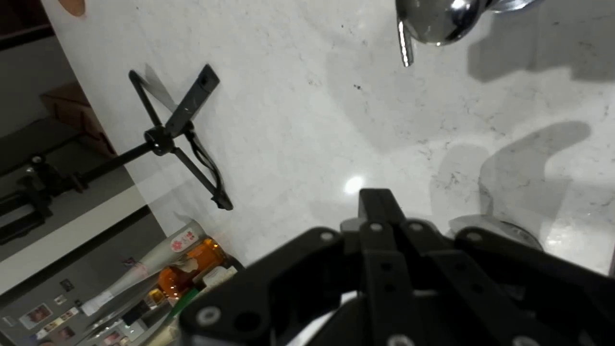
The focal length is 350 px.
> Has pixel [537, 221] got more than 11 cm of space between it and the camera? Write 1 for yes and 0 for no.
1
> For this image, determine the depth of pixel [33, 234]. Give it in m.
1.909 m
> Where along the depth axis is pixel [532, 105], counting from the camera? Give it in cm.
21.6 cm
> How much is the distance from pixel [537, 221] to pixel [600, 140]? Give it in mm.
76 mm
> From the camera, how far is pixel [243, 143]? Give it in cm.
50.9 cm
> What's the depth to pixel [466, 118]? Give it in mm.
250 mm
